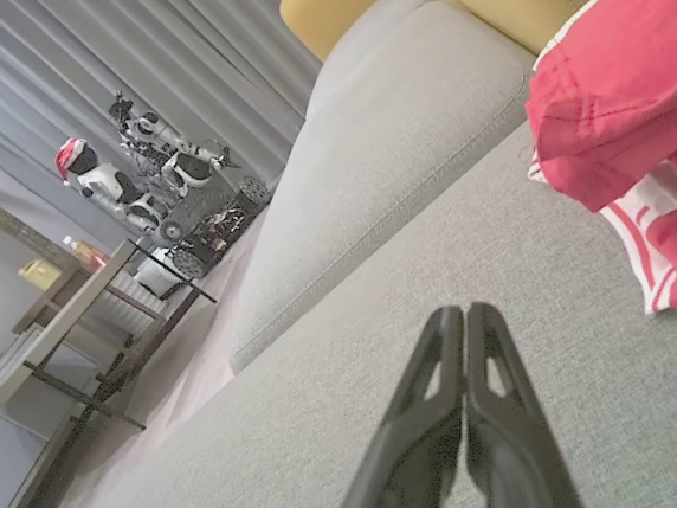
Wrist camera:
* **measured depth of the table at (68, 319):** 2262 mm
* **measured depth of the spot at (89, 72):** 3854 mm
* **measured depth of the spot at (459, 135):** 642 mm
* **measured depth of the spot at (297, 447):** 338 mm
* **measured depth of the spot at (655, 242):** 200 mm
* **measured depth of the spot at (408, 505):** 66 mm
